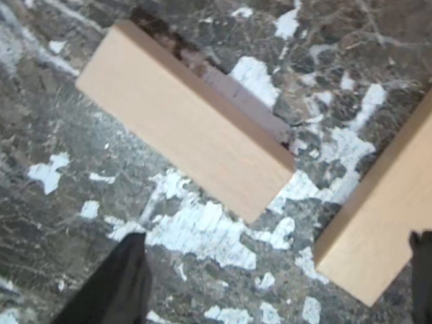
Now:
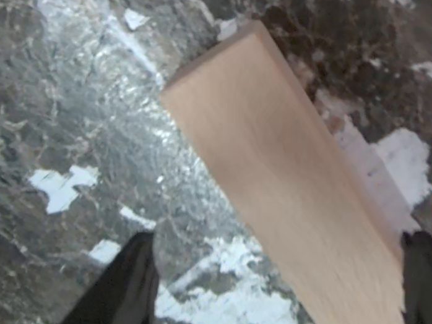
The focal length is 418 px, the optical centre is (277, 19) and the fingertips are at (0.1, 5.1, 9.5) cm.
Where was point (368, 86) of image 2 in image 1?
[210, 37]
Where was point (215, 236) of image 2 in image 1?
[155, 174]
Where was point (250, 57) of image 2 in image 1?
[117, 40]
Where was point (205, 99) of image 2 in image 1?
[103, 79]
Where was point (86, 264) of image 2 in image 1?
[81, 223]
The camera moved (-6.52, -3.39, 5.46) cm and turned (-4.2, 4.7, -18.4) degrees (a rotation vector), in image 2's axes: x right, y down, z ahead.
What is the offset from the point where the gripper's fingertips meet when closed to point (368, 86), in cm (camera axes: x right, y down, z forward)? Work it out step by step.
In image 1: (210, 37)
Lens distortion: small
Without the rotation = (210, 37) rotated by (4.2, -4.7, 18.4) degrees = (177, -21)
Shift in x = 177 - 368 = -191 px
Pixels from centre = 177 - 277 = -100 px
Depth = (focal length × move right - pixels from centre × move ahead) / shift = (418 × (-6.52) - (-100) × 5.46) / (-191) = (-2725.36 - (-546)) / (-191) = -2179.36 / (-191) = 11.4 cm
Right of the camera = (x - centre x) × depth / focal length = (368 - 277) × 11.4 / 418 = 2.5 cm
Down from the camera = (y - centre y) × depth / focal length = (86 - 19) × 11.4 / 418 = 1.8 cm
From the fingertips = (right, down, depth) - fingertips = (2.5, 1.8, 11.4) - (0.1, 5.1, 9.5) = (2.4, -3.3, 1.9) cm
Is that point where the fingertips would close? no
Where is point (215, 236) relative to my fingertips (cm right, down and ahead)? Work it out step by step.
In image 1: (155, 174)
Lens distortion: small
Without the rotation = (155, 174) rotated by (4.2, -4.7, 18.4) degrees = (81, 93)
Shift in y = 93 - 236 = -143 px
Pixels from centre = 93 - 19 = 74 px
Depth = (focal length × move down - pixels from centre × move ahead) / shift = (418 × (-3.39) - 74 × 5.46) / (-143) = (-1417.02 - 404.04) / (-143) = -1821.06 / (-143) = 12.7 cm
Right of the camera ≈ -1.9 cm
Down from the camera ≈ 6.2 cm
From the fingertips = (right, down, depth) - fingertips = (-1.9, 6.2, 12.7) - (0.1, 5.1, 9.5) = (-2.0, 1.1, 3.2) cm
Is that point where the fingertips would close? no
